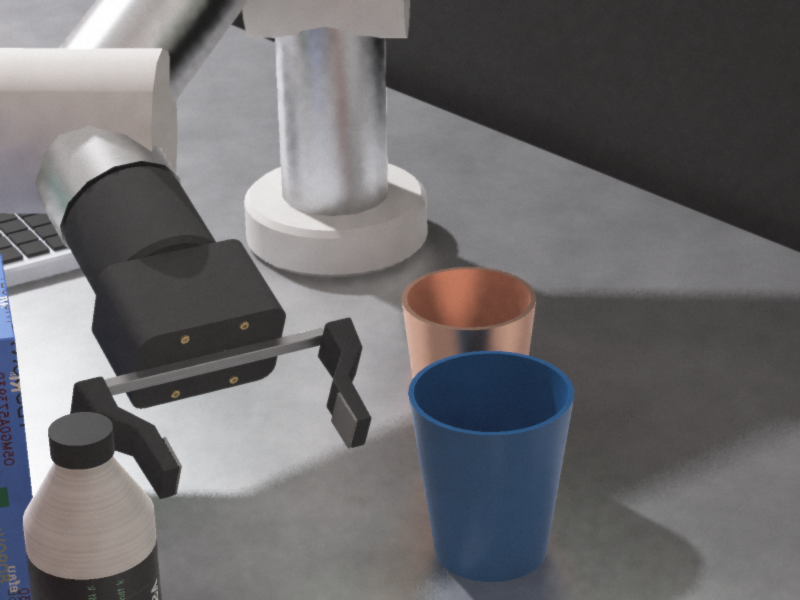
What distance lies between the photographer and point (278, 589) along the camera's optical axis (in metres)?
1.197

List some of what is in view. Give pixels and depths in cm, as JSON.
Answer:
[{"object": "cup", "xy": [491, 471], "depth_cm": 115.6}]

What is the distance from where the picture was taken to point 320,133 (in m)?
1.488

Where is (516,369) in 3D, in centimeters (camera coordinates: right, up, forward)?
(6.3, -3.7, 121.5)

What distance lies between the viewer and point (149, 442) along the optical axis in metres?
1.118

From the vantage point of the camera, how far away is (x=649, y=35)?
160.0 cm

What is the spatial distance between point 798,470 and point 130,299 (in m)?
0.401

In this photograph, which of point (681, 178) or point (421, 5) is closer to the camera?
point (681, 178)

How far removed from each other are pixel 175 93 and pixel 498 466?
0.318 meters

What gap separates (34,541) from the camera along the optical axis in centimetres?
105.0

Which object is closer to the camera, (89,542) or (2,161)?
(89,542)

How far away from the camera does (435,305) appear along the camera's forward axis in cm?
129.3

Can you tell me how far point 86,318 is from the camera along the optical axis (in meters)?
1.467

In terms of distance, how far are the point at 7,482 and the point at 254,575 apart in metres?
0.148

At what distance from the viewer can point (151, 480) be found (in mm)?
1123

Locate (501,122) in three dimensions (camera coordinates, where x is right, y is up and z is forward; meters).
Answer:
(0.079, 0.138, 1.748)

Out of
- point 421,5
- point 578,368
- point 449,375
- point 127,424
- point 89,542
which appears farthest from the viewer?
point 421,5

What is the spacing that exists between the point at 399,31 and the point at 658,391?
290 millimetres
